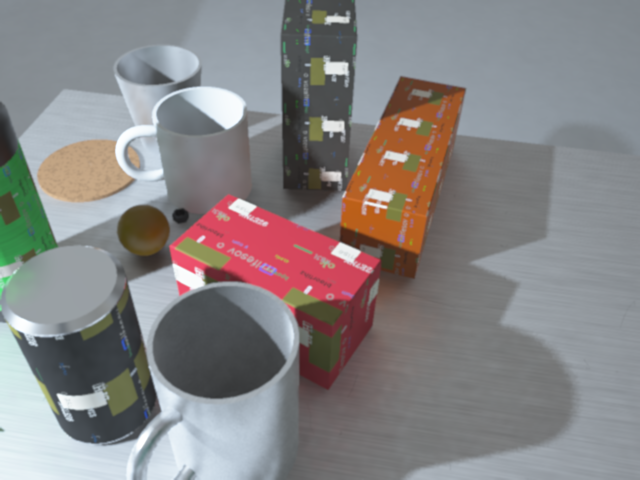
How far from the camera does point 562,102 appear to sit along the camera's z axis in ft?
7.009

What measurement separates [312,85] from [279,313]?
239mm

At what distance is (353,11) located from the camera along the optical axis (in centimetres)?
52.0

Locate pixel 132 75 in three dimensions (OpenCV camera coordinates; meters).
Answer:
(-0.186, -0.164, 0.615)

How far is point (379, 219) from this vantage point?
48.2 centimetres

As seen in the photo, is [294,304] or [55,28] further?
[55,28]

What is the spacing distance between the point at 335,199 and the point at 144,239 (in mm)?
183

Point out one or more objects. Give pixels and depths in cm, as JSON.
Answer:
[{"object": "box", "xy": [402, 175], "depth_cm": 50.1}]

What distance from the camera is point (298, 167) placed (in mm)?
576

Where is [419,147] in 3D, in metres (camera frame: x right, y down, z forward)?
(0.085, -0.079, 0.530)

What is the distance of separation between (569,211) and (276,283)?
0.321 metres

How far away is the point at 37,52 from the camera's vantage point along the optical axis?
2.291m

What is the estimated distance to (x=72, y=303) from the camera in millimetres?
329

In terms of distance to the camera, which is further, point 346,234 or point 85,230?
point 85,230

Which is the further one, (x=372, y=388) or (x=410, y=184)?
(x=410, y=184)

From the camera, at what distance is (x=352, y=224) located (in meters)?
0.495

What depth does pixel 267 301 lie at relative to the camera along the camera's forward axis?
353 mm

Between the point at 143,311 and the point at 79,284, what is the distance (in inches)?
5.79
